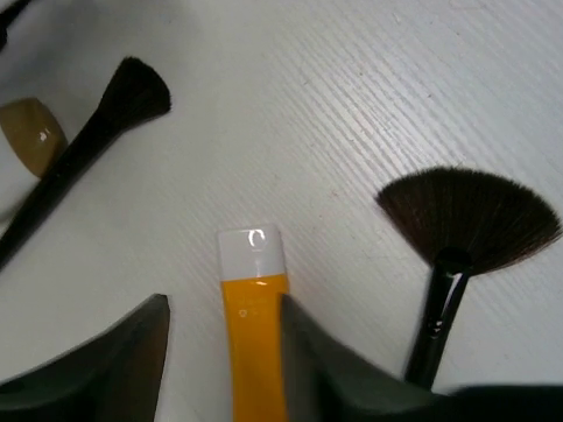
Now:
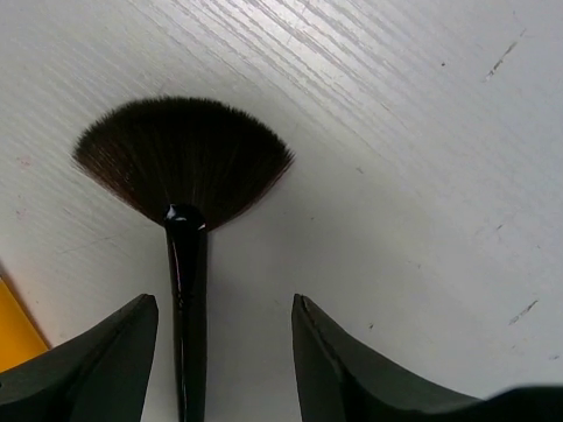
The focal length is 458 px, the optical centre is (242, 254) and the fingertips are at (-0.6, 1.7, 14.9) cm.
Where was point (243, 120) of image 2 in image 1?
[529, 196]
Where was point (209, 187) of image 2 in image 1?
[486, 240]
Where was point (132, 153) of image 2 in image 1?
[430, 201]
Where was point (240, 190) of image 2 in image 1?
[514, 247]
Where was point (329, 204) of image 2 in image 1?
out of view
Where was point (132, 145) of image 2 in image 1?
[433, 195]
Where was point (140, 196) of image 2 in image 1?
[424, 235]
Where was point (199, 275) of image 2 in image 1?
[453, 308]
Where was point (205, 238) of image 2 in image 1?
[466, 280]
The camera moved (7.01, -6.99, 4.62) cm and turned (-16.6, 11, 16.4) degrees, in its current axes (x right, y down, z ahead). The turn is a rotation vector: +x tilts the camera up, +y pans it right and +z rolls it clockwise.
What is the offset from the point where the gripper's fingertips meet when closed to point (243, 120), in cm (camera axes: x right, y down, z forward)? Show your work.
Same point in image 1: (529, 196)
Lens distortion: small
With the camera's turn undone = (529, 196) rotated by (16.6, -11, -16.4) degrees = (395, -4)
Disparity in x = 395 - 243 = 152 px
Pixels from centre = 395 - 242 = 153 px
Depth = (focal length × move right - pixels from centre × move ahead) / disparity = (458 × 7.01 - 153 × 4.62) / 152 = (3210.58 - 706.86) / 152 = 2503.72 / 152 = 16.5 cm
Right of the camera = (x - centre x) × depth / focal length = (243 - 242) × 16.5 / 458 = 0.0 cm
Down from the camera = (y - centre y) × depth / focal length = (120 - 254) × 16.5 / 458 = -4.8 cm
From the fingertips = (right, down, depth) - fingertips = (0.0, -4.8, 16.5) - (-0.6, 1.7, 14.9) = (0.6, -6.5, 1.6) cm
Between the fingers? no
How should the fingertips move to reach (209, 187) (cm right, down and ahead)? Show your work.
Same point in image 1: (486, 240)
Lens distortion: small
With the camera's turn undone = (486, 240) rotated by (16.6, -11, -16.4) degrees = (364, 53)
Disparity in x = 364 - 209 = 155 px
Pixels from centre = 364 - 242 = 122 px
Depth = (focal length × move right - pixels from centre × move ahead) / disparity = (458 × 7.01 - 122 × 4.62) / 155 = (3210.58 - 563.64) / 155 = 2646.94 / 155 = 17.1 cm
Right of the camera = (x - centre x) × depth / focal length = (209 - 242) × 17.1 / 458 = -1.2 cm
Down from the camera = (y - centre y) × depth / focal length = (187 - 254) × 17.1 / 458 = -2.5 cm
From the fingertips = (right, down, depth) - fingertips = (-1.2, -2.5, 17.1) - (-0.6, 1.7, 14.9) = (-0.6, -4.2, 2.2) cm
Between the fingers? no
